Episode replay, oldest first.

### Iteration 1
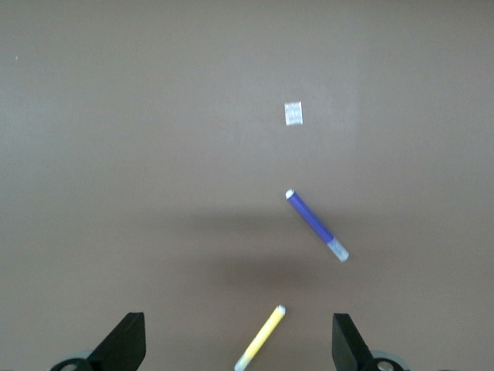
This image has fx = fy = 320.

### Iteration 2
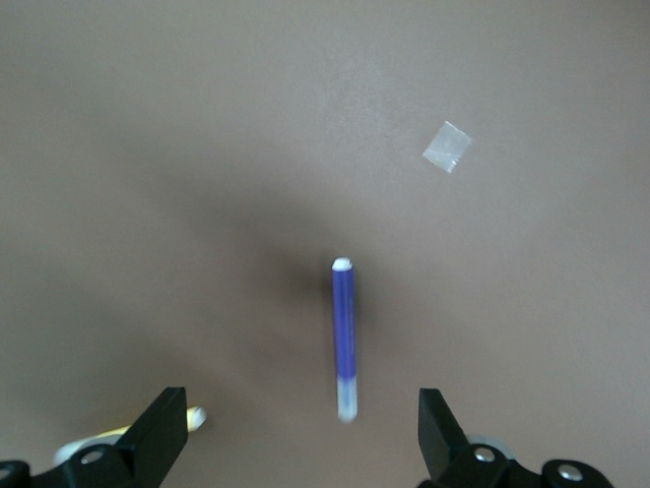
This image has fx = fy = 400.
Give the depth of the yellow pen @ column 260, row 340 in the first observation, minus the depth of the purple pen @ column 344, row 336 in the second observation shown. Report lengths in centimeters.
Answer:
18.8
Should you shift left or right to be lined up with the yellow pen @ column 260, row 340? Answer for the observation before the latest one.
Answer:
right
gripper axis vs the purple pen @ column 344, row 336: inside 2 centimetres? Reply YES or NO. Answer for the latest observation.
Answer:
NO.
